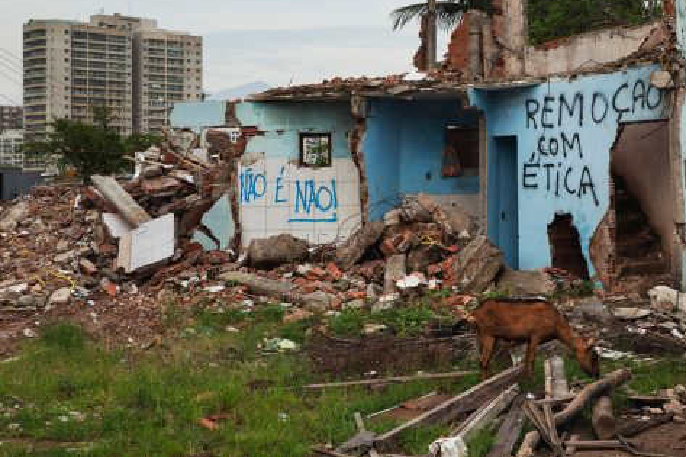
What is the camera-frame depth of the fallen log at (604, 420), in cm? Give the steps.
Edge pixels: (600, 396), (605, 439)
Real span across the line of sight ≈ 33.8 cm
Apparent span = sqrt((605 - 600)^2 + (439 - 396)^2) = 43 px
Focal length ≈ 700 px
Distance = focal length * real span / apparent span = 700 * 33.8 / 43 = 550.2 cm
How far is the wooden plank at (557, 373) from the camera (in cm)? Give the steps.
Edge pixels: (553, 355), (558, 396)
Real span across the line of sight ≈ 37.9 cm
Apparent span = sqrt((558 - 553)^2 + (396 - 355)^2) = 41 px
Distance = focal length * real span / apparent span = 700 * 37.9 / 41 = 647.1 cm
